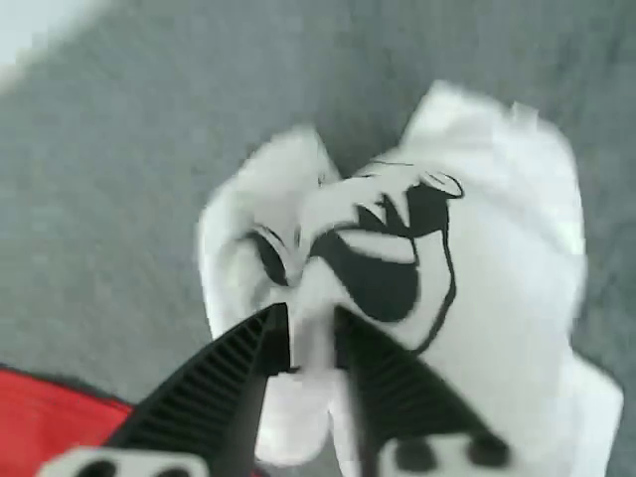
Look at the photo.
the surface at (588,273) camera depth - 22.4 cm
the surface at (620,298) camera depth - 22.3 cm
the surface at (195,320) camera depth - 24.5 cm
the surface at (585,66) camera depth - 21.9 cm
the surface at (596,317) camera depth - 22.5 cm
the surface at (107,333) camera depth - 25.0 cm
